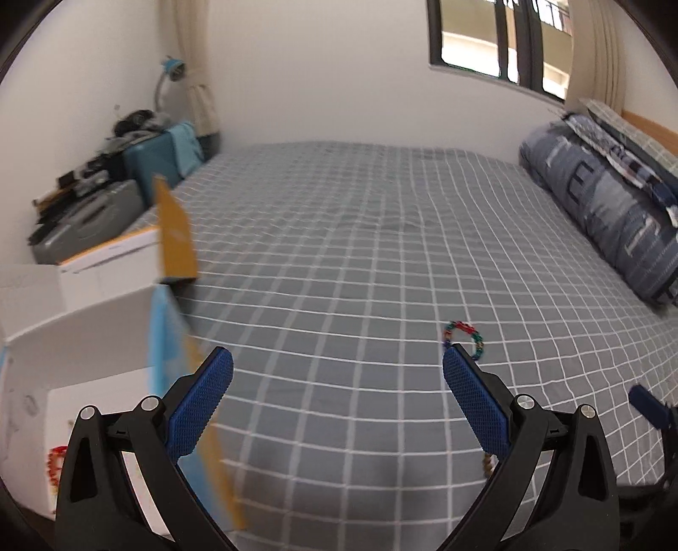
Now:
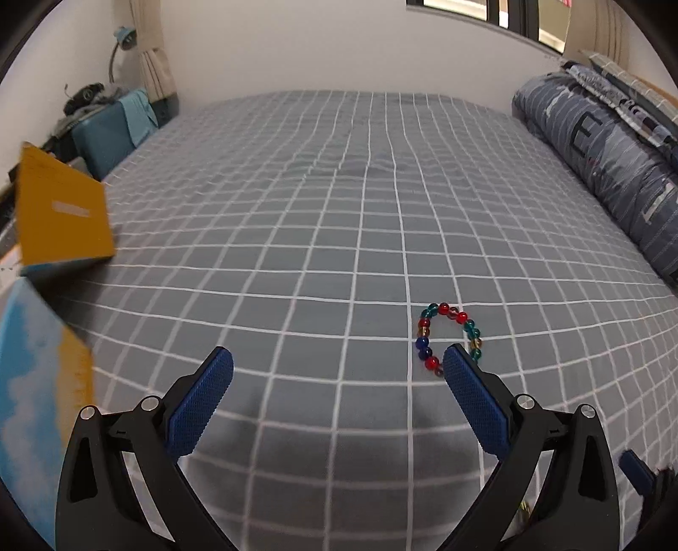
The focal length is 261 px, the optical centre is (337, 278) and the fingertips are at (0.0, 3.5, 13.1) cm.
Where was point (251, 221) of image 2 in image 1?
[323, 263]
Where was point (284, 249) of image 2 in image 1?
[353, 285]
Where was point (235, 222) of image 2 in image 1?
[309, 262]
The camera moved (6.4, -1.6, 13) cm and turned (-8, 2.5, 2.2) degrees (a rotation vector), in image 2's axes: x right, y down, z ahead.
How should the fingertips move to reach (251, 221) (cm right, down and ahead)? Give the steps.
In image 1: (323, 263)
Lens distortion: too large to triangulate
Depth by eye ≈ 32.4 cm
Right of the camera ≈ -11.3 cm
Down from the camera ≈ -7.5 cm
Offset = (right, down, depth) − fingertips = (-11.3, -7.5, 32.4) − (0.0, 3.5, 13.1) = (-11.3, -11.0, 19.3) cm
Would the fingertips close on that exact spot? no
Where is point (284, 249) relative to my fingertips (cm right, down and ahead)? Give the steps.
In image 1: (353, 285)
Lens distortion: small
With the camera's turn undone = (353, 285) rotated by (8, -2.5, -2.2) degrees = (341, 248)
Parallax in x = 341 − 284 = 57 px
Pixels from centre = 341 − 337 = 4 px
Depth = (focal length × move right − pixels from centre × move ahead) ÷ parallax = (261 × 6.4 − 4 × 13) ÷ 57 = (1670.4 − 52) ÷ 57 = 1618.4 ÷ 57 = 28.4 cm
Right of the camera = (x − centre x) × depth ÷ focal length = (284 − 337) × 28.4 ÷ 261 = -5.8 cm
Down from the camera = (y − centre y) × depth ÷ focal length = (249 − 278) × 28.4 ÷ 261 = -3.2 cm
Offset = (right, down, depth) − fingertips = (-5.8, -3.2, 28.4) − (0.0, 3.5, 13.1) = (-5.8, -6.7, 15.3) cm
Would the fingertips close on that exact spot? no
